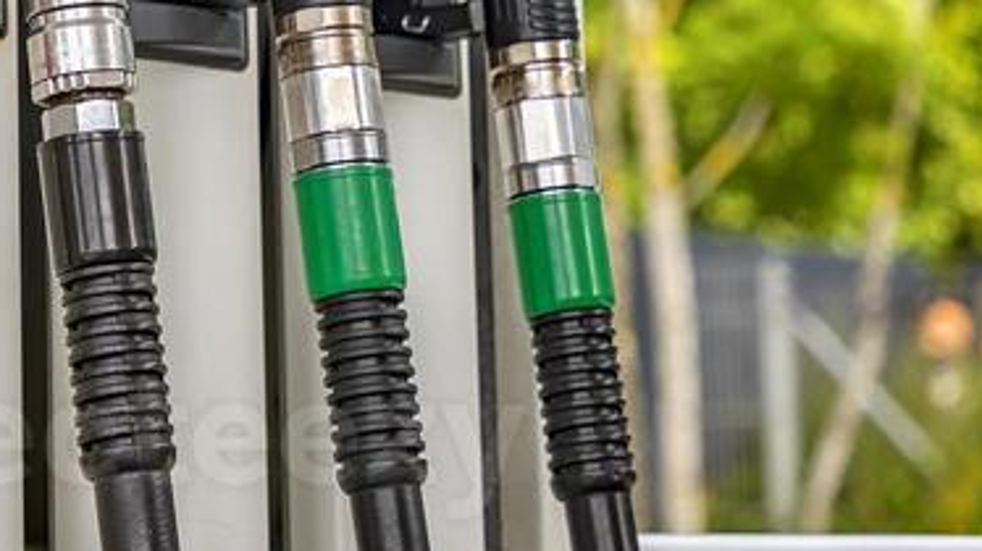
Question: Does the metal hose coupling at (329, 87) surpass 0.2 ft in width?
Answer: No

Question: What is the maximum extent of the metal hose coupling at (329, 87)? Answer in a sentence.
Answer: At its longest, the metal hose coupling at (329, 87) measures roughly 0.2 ft.

